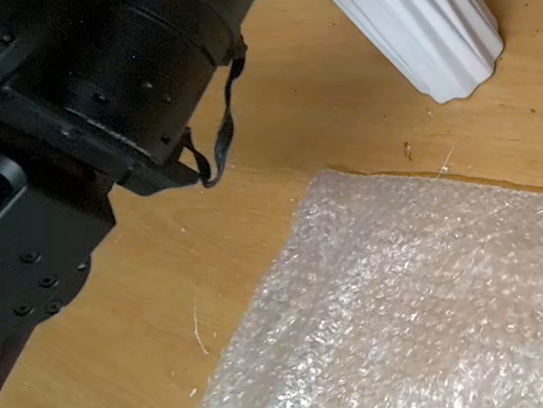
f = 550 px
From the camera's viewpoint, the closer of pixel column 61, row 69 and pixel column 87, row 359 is pixel column 61, row 69.
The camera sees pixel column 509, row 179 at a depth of 34 cm.
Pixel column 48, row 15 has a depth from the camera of 23 cm.
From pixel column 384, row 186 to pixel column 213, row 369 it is 19 cm.
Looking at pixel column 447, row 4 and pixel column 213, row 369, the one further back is pixel column 213, row 369.
